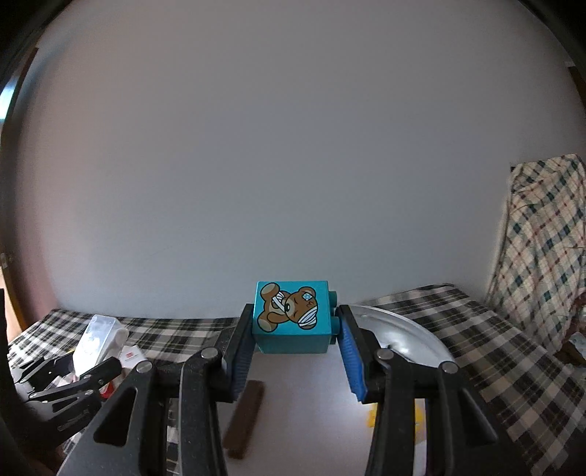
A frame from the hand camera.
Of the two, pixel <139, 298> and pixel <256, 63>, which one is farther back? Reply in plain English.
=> In terms of distance to the camera, between pixel <139, 298> and pixel <256, 63> the larger belongs to pixel <139, 298>.
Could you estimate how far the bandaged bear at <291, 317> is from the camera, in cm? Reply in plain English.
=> The camera sees the bandaged bear at <291, 317> at a depth of 10.1 cm.
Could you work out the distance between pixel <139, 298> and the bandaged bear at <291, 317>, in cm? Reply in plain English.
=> The distance from pixel <139, 298> to the bandaged bear at <291, 317> is 45.4 cm.
